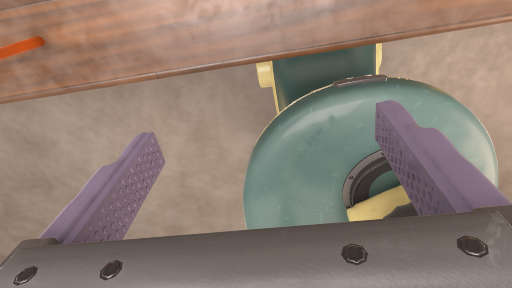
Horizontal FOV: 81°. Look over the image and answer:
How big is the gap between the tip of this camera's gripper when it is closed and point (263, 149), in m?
0.230

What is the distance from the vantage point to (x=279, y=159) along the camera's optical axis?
381 millimetres

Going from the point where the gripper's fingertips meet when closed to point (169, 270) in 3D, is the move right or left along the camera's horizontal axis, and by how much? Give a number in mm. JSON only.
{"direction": "left", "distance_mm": 21}

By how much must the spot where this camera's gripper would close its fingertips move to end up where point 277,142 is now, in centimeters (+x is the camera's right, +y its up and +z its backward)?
(2.4, -0.3, -21.9)

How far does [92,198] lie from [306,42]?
446mm

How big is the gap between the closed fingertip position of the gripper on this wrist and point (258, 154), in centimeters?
23.7

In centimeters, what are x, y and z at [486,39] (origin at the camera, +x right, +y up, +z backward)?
(90.0, 40.8, -116.2)

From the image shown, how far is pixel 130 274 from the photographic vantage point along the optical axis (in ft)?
0.202

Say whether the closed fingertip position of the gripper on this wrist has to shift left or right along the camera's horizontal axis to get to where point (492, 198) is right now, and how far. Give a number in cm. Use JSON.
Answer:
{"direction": "right", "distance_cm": 5.9}

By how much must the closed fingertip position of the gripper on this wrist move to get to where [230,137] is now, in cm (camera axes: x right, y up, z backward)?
(-12.7, 2.7, -129.0)

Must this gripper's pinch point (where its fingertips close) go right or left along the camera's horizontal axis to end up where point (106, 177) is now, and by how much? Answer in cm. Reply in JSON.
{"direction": "left", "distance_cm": 6.4}

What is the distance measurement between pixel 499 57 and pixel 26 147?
7.261ft

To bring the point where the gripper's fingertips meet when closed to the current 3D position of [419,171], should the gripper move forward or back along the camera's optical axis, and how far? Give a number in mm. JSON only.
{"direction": "back", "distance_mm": 56}

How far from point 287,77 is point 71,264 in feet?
2.934

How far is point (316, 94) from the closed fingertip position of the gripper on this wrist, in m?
0.229

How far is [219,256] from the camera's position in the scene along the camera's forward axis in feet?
0.202

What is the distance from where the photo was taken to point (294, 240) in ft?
0.203

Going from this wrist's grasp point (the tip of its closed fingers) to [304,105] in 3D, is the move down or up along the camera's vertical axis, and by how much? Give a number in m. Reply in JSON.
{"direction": "up", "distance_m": 0.042}

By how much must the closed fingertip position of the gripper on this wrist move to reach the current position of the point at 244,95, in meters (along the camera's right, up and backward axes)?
(-0.055, 0.212, -1.176)

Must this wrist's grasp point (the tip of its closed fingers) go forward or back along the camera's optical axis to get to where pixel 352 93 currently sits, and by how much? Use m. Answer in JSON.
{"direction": "forward", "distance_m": 0.188}
